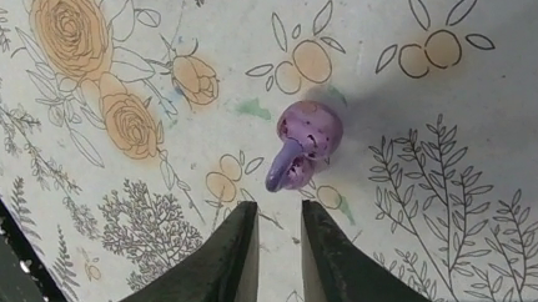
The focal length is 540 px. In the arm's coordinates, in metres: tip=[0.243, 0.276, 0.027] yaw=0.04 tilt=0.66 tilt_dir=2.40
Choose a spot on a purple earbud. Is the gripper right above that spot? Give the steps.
Purple earbud: pixel (308, 124)
Going straight down, the gripper lands at: (311, 181)
Error right in the picture: about 0.002 m
Error up in the picture: about 0.021 m
Picture right, in the arm's axes = (cos(yaw), sin(yaw)) = (cos(0.04), sin(0.04)) = (0.999, 0.040)
Picture up, in the arm's axes = (-sin(yaw), cos(yaw)) = (-0.040, 0.999)
Move = error right * picture right + error up * picture up = 0.002 * (0.999, 0.040) + 0.021 * (-0.040, 0.999) = (0.001, 0.021) m
Target = tip + move = (0.243, 0.276) + (0.001, 0.021) = (0.244, 0.297) m
Length of the move = sqrt(0.001^2 + 0.021^2) = 0.021 m
Lined up (within 0.02 m)? 0.021 >= 0.02, so no
